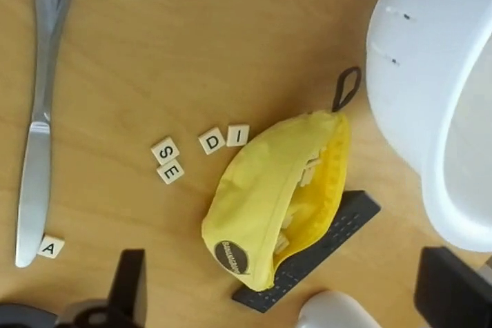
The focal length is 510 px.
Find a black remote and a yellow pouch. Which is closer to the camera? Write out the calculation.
Black remote: pixel (355, 209), depth ≈ 51.9 cm
Yellow pouch: pixel (262, 186), depth ≈ 42.8 cm
Compare the depths: 42.8 < 51.9
Closer: yellow pouch
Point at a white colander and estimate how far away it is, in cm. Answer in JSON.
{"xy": [407, 75], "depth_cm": 32.5}
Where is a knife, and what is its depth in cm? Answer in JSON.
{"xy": [41, 117], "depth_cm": 35.9}
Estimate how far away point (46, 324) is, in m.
0.46
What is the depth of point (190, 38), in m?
0.37
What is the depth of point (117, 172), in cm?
41.3
